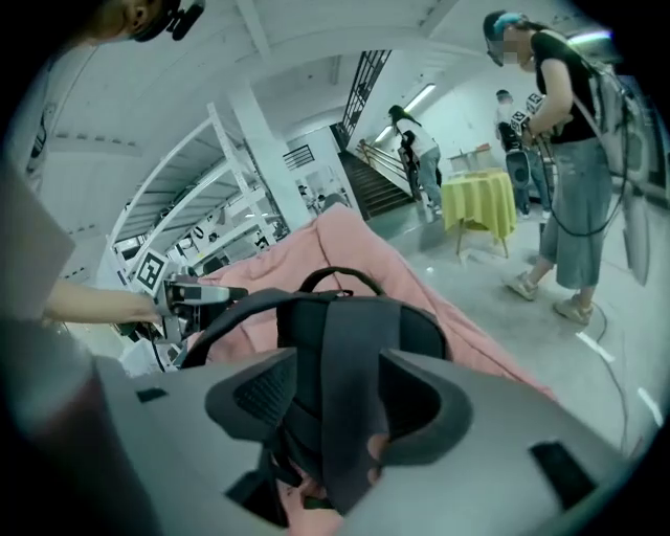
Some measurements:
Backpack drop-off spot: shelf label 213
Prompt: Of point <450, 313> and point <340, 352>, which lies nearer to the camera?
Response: Point <340, 352>

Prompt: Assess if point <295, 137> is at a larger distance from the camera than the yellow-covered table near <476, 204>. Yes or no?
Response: Yes

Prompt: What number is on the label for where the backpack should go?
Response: Shelf label 213

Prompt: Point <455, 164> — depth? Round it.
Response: Around 8 feet

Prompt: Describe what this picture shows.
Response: A wide-angle gripper camera view shows a dark backpack on pink fabric in a large white room, with people standing near a staircase and a table in the background.

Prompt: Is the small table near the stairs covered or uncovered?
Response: It is covered with a yellow cloth.

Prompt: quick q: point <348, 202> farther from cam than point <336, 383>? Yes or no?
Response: Yes

